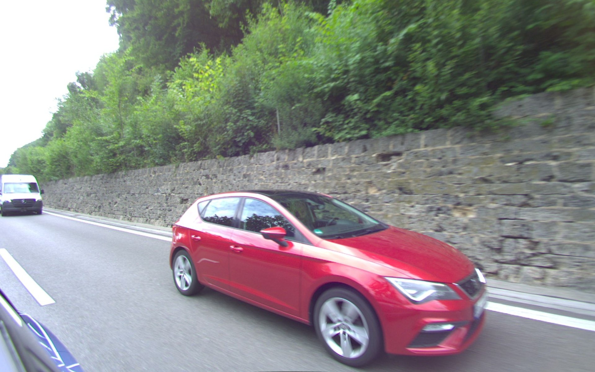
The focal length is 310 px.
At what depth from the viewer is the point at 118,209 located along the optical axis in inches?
597

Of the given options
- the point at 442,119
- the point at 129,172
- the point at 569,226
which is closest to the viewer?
the point at 569,226

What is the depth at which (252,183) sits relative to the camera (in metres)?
8.81

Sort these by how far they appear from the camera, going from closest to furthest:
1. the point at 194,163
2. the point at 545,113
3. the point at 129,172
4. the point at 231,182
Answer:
1. the point at 545,113
2. the point at 231,182
3. the point at 194,163
4. the point at 129,172

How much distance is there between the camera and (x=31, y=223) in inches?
615

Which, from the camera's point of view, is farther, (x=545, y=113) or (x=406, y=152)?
(x=406, y=152)

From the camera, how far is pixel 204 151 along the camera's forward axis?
1177 cm

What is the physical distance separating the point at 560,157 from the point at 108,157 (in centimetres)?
1887

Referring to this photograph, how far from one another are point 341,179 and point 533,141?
11.1 feet

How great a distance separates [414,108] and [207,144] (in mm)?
7442

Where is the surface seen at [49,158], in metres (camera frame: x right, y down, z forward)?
(-22.41, -2.35, 28.46)

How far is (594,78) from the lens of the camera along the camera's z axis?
4.56m

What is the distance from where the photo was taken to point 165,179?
12.5 metres

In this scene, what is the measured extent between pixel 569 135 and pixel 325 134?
452 centimetres

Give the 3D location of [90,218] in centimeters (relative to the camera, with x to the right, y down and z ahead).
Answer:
(-1150, 182, 1758)

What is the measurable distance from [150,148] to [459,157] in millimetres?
13481

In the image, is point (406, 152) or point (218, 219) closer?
point (218, 219)

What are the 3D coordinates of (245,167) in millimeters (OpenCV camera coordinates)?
(-1409, -496, 9223)

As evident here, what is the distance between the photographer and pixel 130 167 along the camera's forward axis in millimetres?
15168

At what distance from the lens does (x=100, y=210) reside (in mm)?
17003

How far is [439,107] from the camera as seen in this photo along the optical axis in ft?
19.0

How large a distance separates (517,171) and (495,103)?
1152mm
